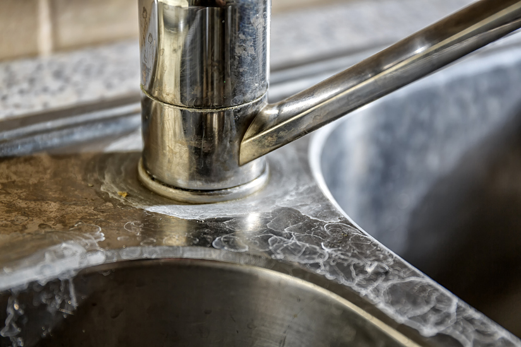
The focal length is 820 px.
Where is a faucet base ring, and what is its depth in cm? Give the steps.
Pixel: (201, 194)
Endpoints: (140, 180), (261, 188)
Size in pixels = √((261 − 140)² + (188 − 180)²) = 121 px
Actual size ≈ 4.9 cm
Depth = focal length × actual size ÷ size in pixels = 820 × 4.9 ÷ 121 = 33.2 cm
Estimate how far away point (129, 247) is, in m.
0.307
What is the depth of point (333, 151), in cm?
41.2
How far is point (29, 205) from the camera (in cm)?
32.6
